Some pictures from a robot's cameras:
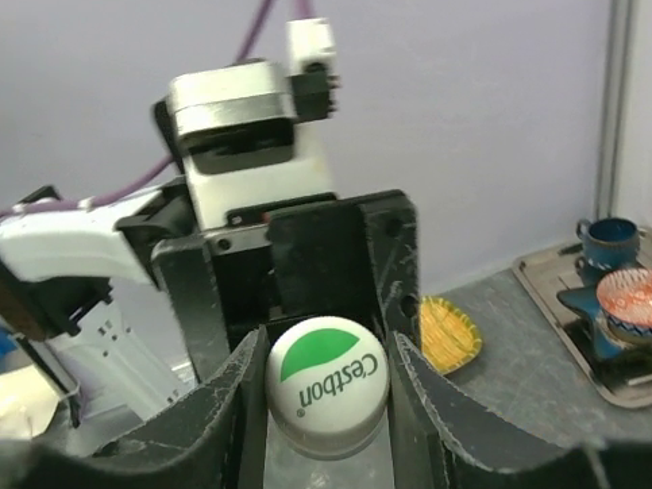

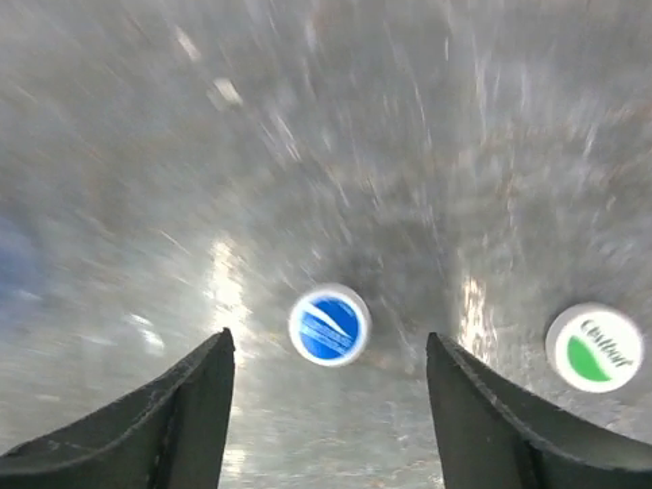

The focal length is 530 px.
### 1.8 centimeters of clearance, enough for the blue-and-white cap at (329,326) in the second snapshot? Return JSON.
{"value": false}

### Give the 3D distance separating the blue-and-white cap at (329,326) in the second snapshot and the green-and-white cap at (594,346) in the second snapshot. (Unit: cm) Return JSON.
{"value_cm": 9.9}

